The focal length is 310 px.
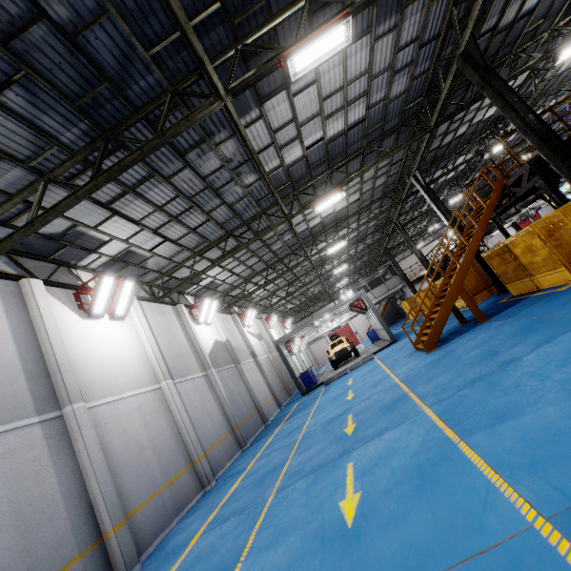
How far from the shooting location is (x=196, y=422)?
12.6 metres

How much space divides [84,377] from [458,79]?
18225 mm

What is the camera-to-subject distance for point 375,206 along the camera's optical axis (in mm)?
22529

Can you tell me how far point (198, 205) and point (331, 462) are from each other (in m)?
9.65

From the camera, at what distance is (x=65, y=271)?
35.1 ft

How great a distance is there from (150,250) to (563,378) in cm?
1311

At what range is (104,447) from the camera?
8385 mm

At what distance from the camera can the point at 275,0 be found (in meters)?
6.66

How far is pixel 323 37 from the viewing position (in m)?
6.39

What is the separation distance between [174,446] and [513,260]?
14.6 m

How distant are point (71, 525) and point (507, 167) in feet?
145

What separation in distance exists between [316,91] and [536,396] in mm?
9782

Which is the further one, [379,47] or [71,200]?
[379,47]

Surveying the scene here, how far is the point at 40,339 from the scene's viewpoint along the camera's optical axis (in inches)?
328

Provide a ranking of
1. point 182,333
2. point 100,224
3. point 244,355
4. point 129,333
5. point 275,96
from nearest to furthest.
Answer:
point 275,96 < point 100,224 < point 129,333 < point 182,333 < point 244,355

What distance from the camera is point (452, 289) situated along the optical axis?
475 inches

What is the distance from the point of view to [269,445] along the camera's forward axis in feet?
40.6

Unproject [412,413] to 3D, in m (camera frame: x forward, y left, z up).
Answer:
(6.81, -2.83, -2.84)

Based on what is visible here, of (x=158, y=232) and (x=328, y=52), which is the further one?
(x=158, y=232)

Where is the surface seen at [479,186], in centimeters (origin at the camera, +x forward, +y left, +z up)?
(3434, -2220, 1139)

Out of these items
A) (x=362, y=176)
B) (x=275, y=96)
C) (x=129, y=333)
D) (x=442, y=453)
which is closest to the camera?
(x=442, y=453)

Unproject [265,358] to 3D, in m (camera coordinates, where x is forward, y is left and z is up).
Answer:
(25.95, 1.67, -6.18)

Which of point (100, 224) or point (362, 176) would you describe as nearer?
point (100, 224)
